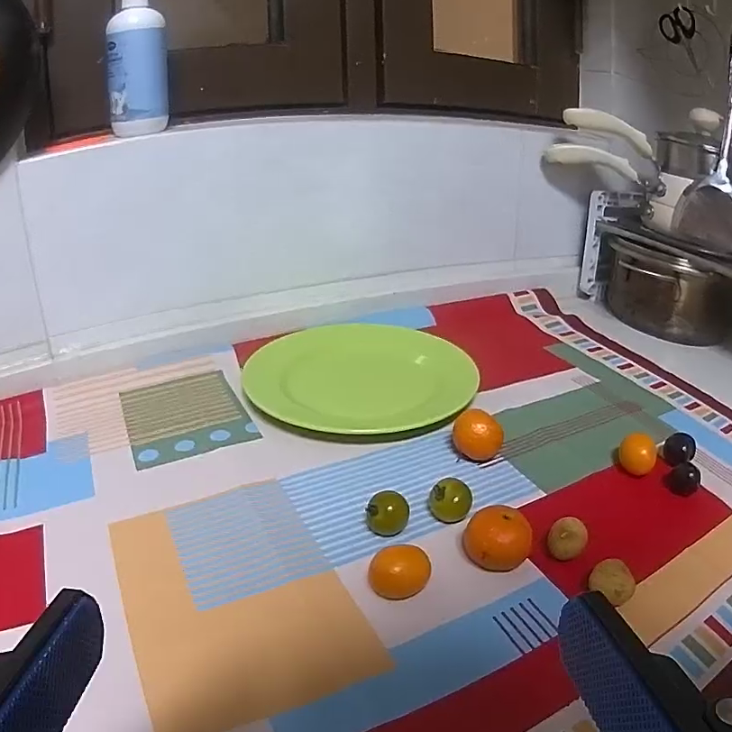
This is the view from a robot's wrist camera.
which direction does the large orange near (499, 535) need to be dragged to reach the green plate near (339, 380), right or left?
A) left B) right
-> A
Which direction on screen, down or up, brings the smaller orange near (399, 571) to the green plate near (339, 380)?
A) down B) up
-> B
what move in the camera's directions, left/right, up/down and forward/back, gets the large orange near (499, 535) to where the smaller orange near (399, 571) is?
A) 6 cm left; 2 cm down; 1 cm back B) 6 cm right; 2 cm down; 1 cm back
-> A
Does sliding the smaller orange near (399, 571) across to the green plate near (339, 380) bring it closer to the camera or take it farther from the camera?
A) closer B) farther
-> B
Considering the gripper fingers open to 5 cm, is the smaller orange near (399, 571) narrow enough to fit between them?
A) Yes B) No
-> A
